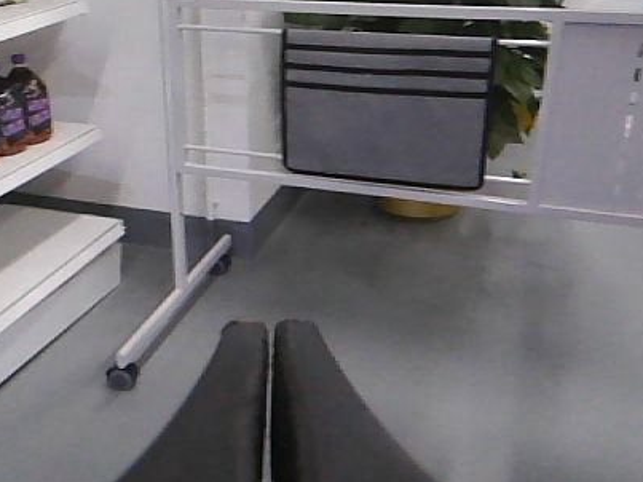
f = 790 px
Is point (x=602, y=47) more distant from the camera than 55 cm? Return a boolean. true
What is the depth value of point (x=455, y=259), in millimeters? 2181 mm
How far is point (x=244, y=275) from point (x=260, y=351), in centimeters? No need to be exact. 199 cm
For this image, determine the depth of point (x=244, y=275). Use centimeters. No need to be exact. 208 cm
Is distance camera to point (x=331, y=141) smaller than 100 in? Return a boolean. true
